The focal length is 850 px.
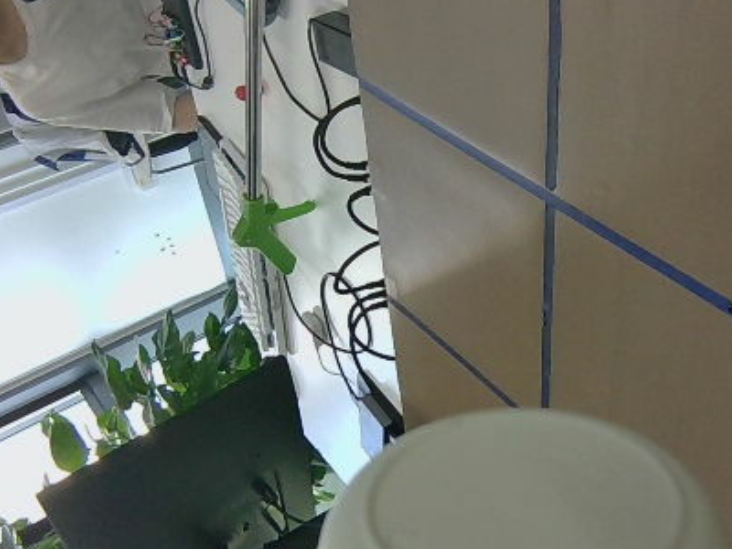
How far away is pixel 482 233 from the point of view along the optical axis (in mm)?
658

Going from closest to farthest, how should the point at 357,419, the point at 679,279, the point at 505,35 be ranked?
the point at 679,279
the point at 505,35
the point at 357,419

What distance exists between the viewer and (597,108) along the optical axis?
486 mm

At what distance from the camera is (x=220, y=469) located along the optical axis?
1096 mm

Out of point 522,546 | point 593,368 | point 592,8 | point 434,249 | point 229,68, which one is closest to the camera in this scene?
point 522,546

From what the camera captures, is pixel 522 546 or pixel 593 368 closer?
pixel 522 546

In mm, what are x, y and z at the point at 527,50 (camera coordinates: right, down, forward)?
(100, -139, 516)

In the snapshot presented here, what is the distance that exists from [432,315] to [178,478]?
449mm

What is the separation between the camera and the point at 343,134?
908 mm

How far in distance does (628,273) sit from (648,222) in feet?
0.15

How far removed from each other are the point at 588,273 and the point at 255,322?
3.403ft

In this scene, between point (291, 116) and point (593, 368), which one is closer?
point (593, 368)

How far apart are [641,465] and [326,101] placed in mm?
868

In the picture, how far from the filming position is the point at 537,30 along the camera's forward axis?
502 millimetres

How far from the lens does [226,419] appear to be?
1064mm

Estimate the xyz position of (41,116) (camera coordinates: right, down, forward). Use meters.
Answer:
(-0.586, -0.288, 1.613)

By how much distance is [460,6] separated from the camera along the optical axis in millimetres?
558

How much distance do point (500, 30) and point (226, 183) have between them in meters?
0.87

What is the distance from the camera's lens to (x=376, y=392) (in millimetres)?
1204

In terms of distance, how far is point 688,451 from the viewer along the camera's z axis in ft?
1.80

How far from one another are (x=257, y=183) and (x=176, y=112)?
69.7 centimetres

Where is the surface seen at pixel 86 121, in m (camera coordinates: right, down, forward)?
(-0.516, -0.285, 1.646)

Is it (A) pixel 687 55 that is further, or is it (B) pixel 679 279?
(B) pixel 679 279
